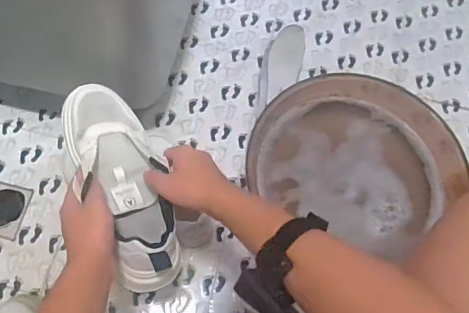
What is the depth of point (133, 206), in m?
0.53
